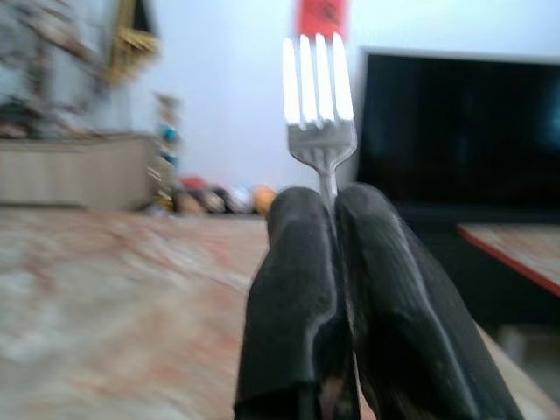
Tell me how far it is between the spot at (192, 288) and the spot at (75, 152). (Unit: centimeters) They're about 60.1 cm apart.
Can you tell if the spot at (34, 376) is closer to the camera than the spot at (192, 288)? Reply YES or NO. YES
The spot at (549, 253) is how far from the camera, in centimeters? 90.5 cm, roughly.
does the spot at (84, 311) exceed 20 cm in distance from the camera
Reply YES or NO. YES
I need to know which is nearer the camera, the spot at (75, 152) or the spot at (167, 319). I'd say the spot at (167, 319).
